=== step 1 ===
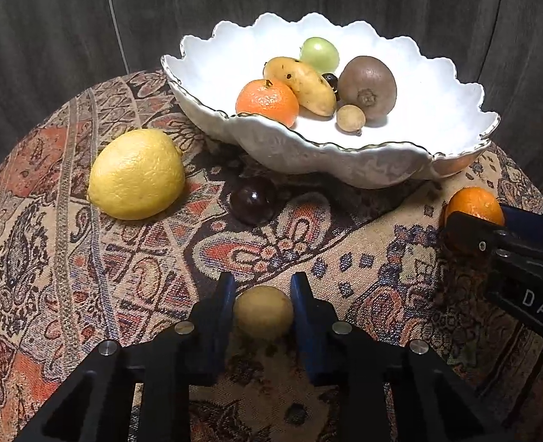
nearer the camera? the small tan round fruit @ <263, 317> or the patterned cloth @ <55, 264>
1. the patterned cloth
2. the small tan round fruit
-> 2. the small tan round fruit
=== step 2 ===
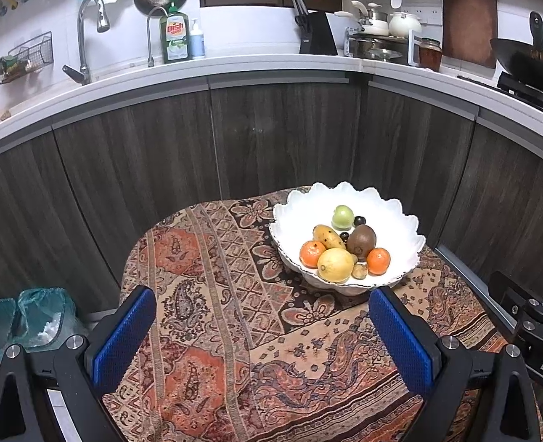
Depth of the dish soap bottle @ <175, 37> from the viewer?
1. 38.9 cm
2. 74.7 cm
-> 2. 74.7 cm
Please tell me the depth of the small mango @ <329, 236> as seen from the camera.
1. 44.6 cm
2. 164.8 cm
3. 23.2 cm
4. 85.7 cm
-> 1. 44.6 cm
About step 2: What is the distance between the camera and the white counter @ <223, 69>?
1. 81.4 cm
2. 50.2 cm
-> 2. 50.2 cm
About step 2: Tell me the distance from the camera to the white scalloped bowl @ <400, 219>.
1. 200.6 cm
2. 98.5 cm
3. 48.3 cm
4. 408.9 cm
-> 3. 48.3 cm
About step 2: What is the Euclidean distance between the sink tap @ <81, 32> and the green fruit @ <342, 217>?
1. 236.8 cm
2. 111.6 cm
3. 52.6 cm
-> 2. 111.6 cm
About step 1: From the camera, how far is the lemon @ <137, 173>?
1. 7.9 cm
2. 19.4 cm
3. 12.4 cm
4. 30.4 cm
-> 3. 12.4 cm
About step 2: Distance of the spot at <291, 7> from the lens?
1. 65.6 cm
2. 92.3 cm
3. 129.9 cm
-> 2. 92.3 cm
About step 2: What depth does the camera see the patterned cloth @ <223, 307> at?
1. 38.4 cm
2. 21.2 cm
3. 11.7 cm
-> 1. 38.4 cm
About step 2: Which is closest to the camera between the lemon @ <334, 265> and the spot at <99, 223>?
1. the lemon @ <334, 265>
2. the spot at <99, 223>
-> 1. the lemon @ <334, 265>
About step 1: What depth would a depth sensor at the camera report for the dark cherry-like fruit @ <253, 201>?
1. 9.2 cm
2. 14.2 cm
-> 2. 14.2 cm
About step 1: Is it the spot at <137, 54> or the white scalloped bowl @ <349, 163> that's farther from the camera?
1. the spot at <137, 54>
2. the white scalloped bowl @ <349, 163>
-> 1. the spot at <137, 54>
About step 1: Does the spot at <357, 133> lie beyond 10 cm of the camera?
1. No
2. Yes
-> 2. Yes
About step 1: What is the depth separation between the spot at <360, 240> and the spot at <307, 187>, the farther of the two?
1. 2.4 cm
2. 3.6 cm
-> 1. 2.4 cm
